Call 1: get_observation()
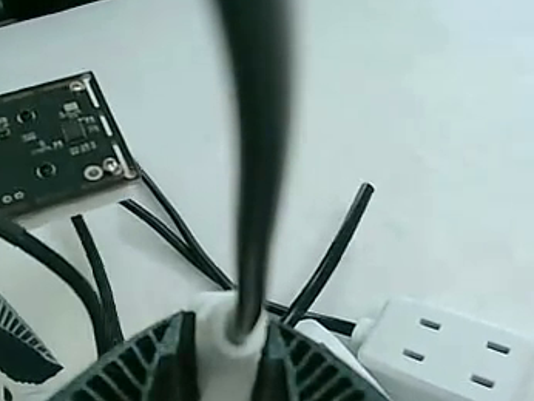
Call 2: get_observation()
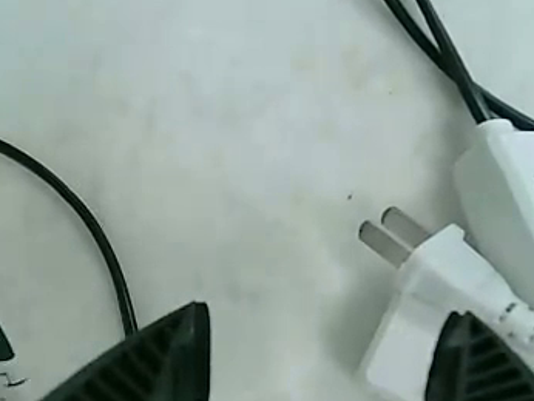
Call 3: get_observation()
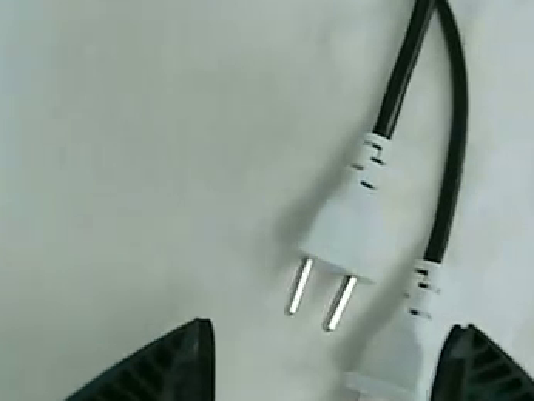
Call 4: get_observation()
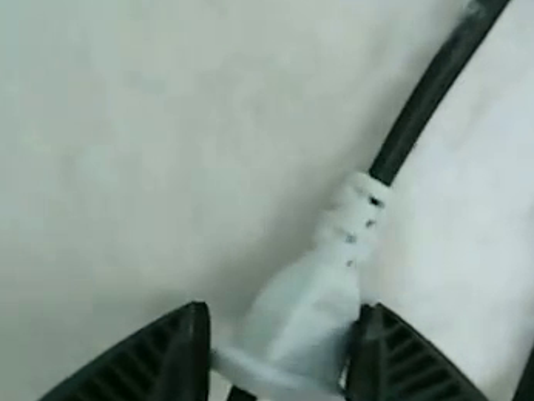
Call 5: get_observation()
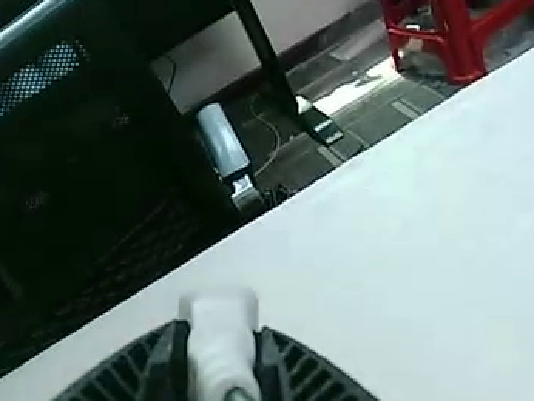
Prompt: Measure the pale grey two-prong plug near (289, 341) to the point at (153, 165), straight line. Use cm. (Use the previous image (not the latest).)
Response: 3.7 cm.

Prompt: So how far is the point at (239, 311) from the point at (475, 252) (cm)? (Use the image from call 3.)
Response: 6.4 cm.

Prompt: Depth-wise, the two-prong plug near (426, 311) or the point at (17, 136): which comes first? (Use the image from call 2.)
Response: The two-prong plug near (426, 311).

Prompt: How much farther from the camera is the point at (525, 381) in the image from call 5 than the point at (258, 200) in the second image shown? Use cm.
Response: 11.6 cm.

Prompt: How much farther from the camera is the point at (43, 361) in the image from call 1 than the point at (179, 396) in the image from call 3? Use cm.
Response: 12.8 cm.

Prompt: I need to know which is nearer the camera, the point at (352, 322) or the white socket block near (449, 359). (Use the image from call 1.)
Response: The white socket block near (449, 359).

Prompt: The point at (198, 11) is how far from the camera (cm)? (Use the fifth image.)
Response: 174.9 cm.

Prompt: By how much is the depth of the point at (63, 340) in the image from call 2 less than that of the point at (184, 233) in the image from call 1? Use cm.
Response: 9.0 cm.

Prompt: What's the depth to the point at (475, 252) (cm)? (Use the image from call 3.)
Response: 18.3 cm.

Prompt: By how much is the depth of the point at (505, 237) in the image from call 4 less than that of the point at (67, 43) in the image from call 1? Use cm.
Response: 29.7 cm.

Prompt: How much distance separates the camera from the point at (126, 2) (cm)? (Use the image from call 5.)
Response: 167.2 cm.

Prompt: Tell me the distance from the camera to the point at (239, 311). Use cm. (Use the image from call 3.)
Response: 18.5 cm.

